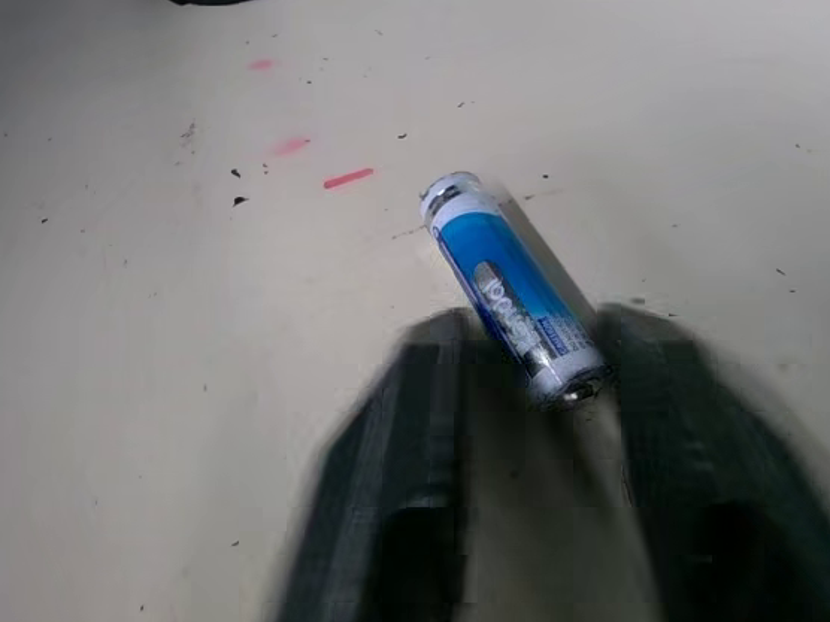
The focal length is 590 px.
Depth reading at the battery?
approx. 3.6 inches
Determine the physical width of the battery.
approx. 0.5 inches
